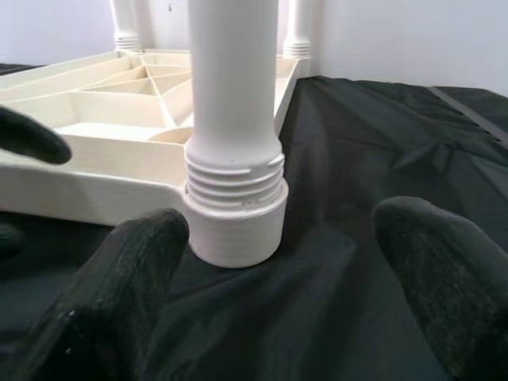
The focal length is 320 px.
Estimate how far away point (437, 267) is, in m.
0.070
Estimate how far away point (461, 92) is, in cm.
54.2
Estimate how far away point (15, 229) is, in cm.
20.3
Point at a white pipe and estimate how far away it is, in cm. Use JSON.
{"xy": [124, 19], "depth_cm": 59.3}
